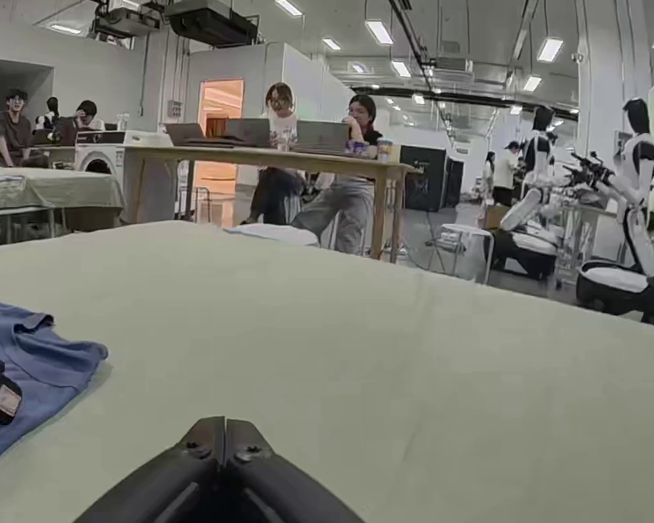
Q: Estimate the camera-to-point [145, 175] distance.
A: Approximately 2.27 metres
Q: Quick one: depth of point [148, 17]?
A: Approximately 5.89 metres
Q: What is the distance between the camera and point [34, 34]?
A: Approximately 4.56 metres
